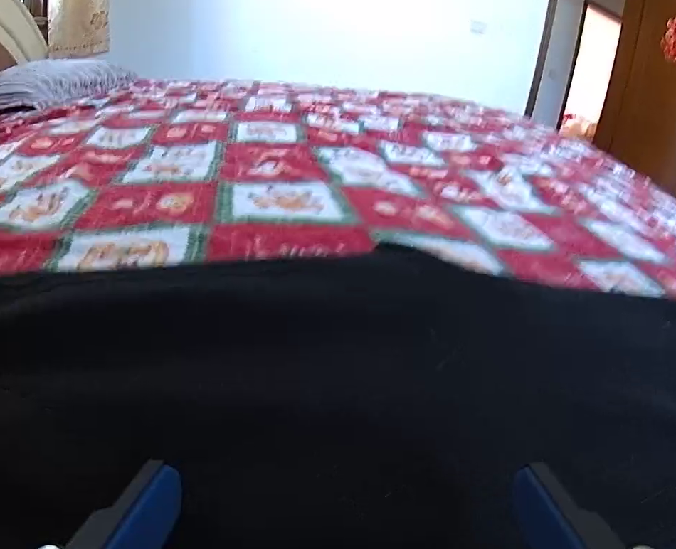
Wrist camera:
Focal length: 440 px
Quick one: depth of the point at column 413, row 10, in meters? Round it. Answer: 2.06 metres, roughly.
Say the depth of the point at column 245, row 67. Answer in meters. Round it. Answer: Roughly 2.10 metres.
Tell me the distance between the point at column 413, row 10 and the point at column 605, row 222. Answer in meters. Round it. Answer: Around 2.15 metres, point to point.
Give me the direct distance from the point at column 368, row 284 to the point at column 245, row 67. Answer in meters. Round it. Answer: Roughly 2.27 metres in a straight line.
What is the depth value of the point at column 605, row 222, in meters? Round it. Answer: About 0.44 metres.
